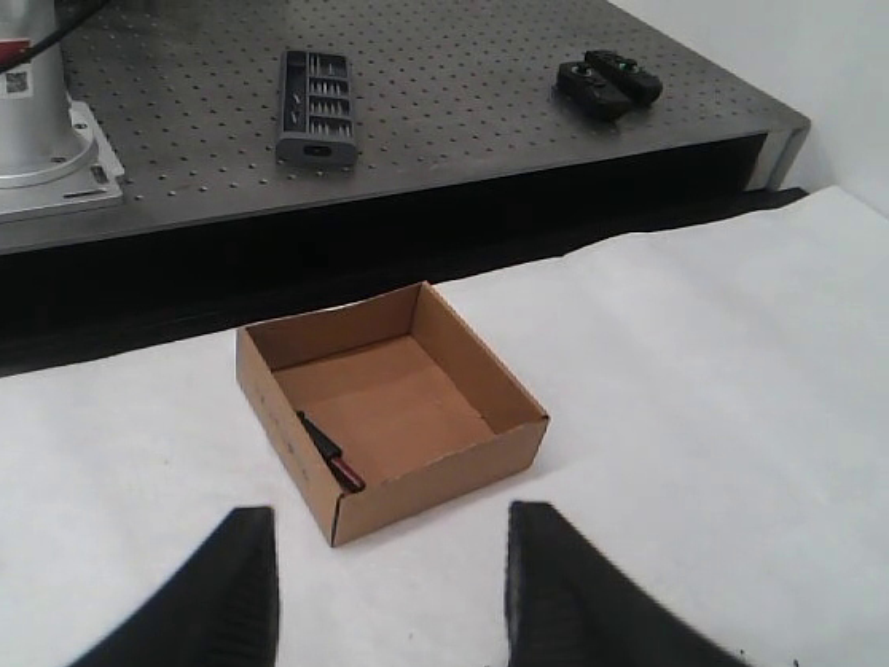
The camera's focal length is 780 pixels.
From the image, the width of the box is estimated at six inches.
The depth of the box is eighteen inches.
